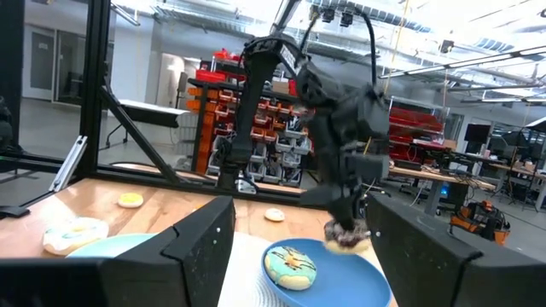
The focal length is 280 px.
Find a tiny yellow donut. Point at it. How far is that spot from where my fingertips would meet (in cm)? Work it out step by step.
Where the fingertips would meet: pixel (300, 202), depth: about 10.9 cm
Tiny yellow donut: pixel (131, 200), depth: about 61.1 cm
Forward = object depth - fingertip depth = 61.1 - 10.9 = 50.2 cm
Right of the fingertips: about -32.7 cm
Down from the fingertips: about 8.3 cm
Total distance = sqrt(forward^2 + right^2 + down^2) = sqrt(50.2^2 + (-32.7)^2 + 8.3^2) = 60.5 cm
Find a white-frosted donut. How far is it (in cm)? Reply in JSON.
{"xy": [82, 230], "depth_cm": 42.6}
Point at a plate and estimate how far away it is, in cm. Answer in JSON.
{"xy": [350, 285], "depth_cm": 42.9}
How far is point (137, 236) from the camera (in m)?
0.441
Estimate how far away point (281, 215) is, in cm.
68.4
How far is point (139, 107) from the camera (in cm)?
447.9
